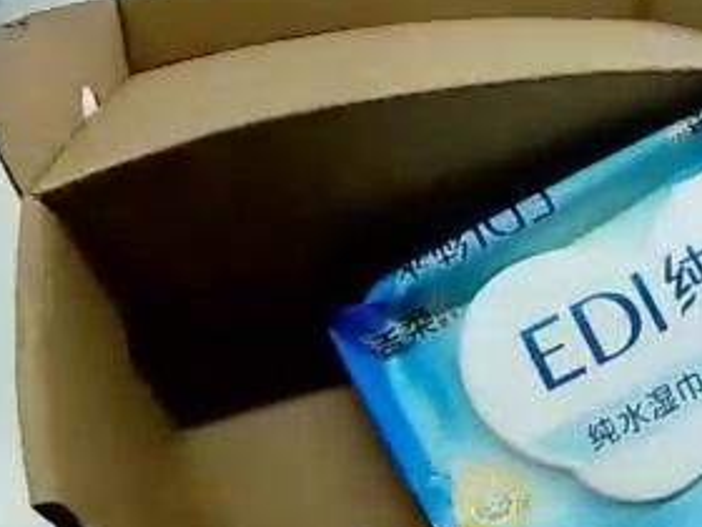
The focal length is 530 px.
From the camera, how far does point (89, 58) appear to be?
0.163 meters

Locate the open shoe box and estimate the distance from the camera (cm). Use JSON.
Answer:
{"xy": [106, 455], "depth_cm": 9.1}

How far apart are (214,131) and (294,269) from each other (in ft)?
0.156

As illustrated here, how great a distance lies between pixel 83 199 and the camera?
0.102 metres

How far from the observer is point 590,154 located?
0.137 metres

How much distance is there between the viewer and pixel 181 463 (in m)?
0.143

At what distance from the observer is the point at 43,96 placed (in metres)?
0.118

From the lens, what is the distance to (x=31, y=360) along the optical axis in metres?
0.079

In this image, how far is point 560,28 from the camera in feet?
0.670

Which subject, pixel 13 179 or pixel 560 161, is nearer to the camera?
pixel 13 179

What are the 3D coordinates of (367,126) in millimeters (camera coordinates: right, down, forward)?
(3, -29, 112)

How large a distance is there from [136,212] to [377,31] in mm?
156

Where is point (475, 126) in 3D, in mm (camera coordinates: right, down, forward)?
(28, -32, 120)

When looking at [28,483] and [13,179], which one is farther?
[13,179]

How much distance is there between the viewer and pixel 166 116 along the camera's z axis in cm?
12.6

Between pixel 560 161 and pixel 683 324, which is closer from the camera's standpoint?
pixel 683 324

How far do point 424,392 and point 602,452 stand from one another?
0.156ft

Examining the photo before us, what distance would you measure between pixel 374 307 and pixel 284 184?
4.3cm
